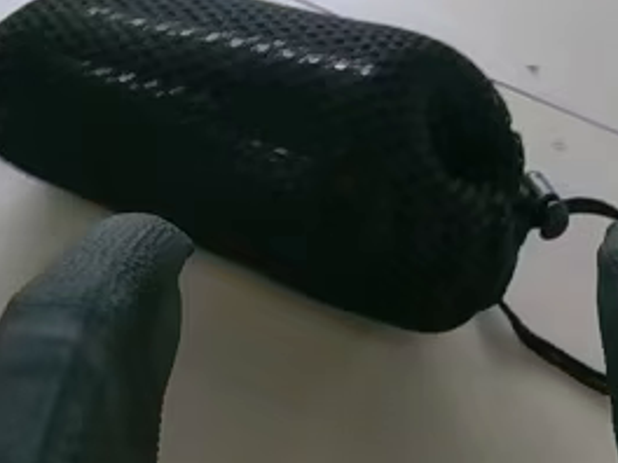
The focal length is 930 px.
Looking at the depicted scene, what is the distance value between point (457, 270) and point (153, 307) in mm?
121

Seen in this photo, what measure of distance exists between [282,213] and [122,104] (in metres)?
0.043

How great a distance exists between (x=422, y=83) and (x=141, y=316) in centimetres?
12.0

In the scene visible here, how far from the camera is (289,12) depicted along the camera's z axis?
8.12 inches

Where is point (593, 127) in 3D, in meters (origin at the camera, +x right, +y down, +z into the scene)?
(0.089, -0.033, 0.291)

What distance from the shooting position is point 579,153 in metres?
0.282

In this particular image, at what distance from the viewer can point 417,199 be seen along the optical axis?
0.627 feet

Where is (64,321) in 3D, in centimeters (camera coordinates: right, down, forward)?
(-1.9, 0.7, 7.2)

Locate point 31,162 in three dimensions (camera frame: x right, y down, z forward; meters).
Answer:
(-0.066, -0.017, 0.221)

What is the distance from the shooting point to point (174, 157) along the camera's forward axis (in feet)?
0.674

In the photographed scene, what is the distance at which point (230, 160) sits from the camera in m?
0.200

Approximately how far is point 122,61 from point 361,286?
0.235 ft

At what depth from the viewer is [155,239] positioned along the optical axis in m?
0.094

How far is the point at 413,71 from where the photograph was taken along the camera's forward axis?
18.8cm

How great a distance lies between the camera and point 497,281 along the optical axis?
0.203 meters

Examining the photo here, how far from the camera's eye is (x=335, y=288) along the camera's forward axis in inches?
8.19
